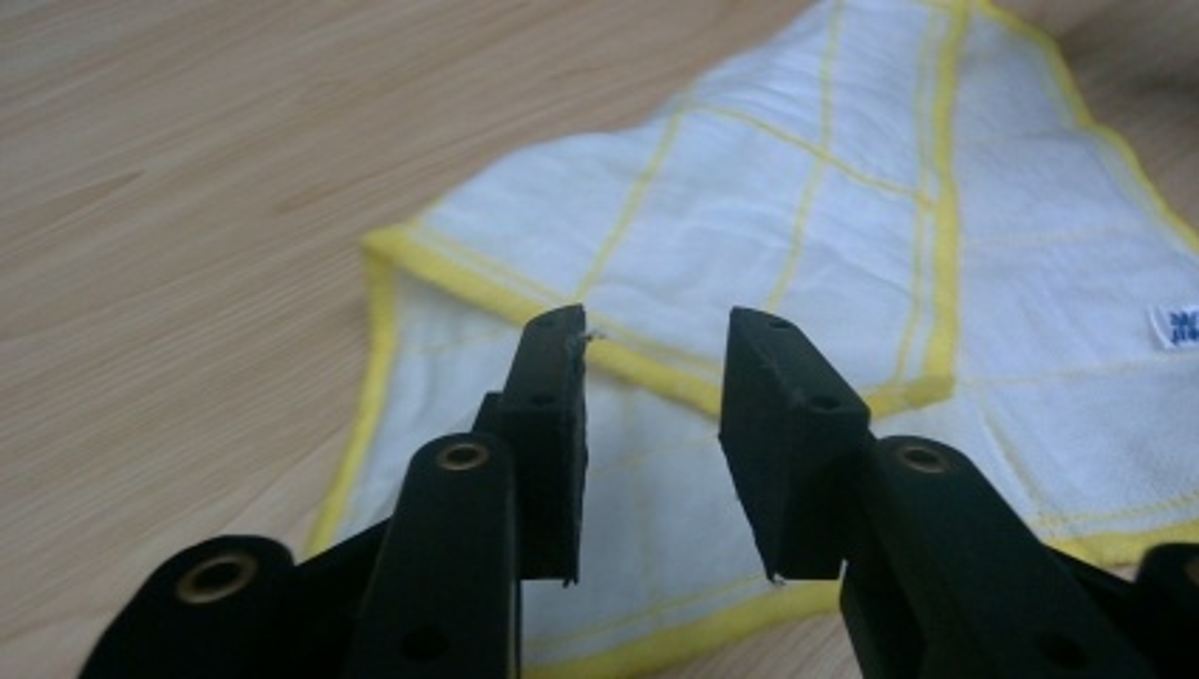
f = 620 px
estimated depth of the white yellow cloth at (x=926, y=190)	20 cm
